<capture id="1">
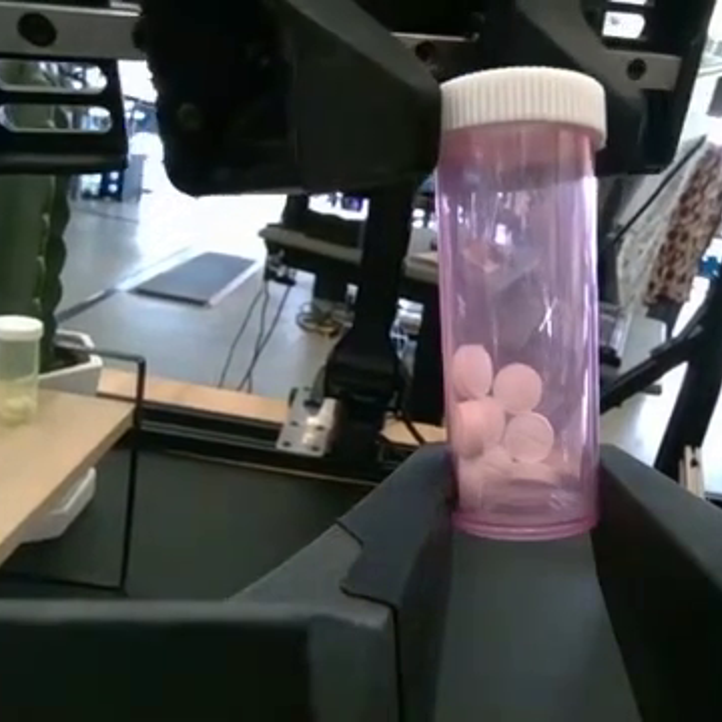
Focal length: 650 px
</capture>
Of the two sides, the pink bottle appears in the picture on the right.
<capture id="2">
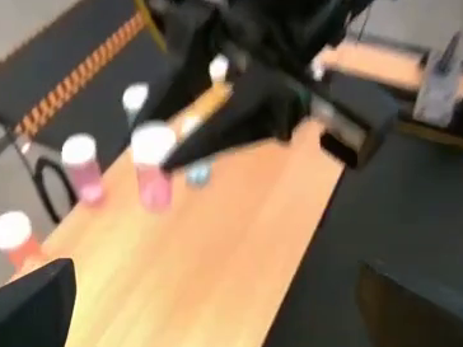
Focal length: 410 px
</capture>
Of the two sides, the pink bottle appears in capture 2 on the left.
